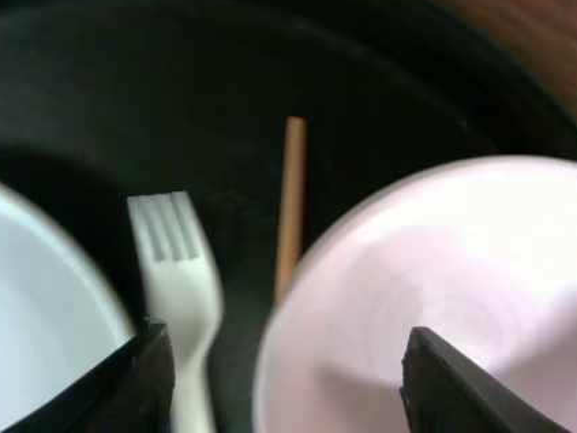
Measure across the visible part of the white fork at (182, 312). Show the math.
Real span ≈ 2.4 cm
Endpoints: (156, 318), (223, 305)
Apparent span = √((223 - 156)² + (318 - 305)²) = 68 px
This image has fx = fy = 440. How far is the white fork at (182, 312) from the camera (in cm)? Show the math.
Distance = focal length × real span / apparent span = 440 × 2.4 / 68 = 15.5 cm
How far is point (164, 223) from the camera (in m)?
0.161
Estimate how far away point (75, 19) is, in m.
0.161
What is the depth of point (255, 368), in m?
0.163
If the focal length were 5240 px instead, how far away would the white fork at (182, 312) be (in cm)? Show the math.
Distance = focal length × real span / apparent span = 5240 × 2.4 / 68 = 184.9 cm
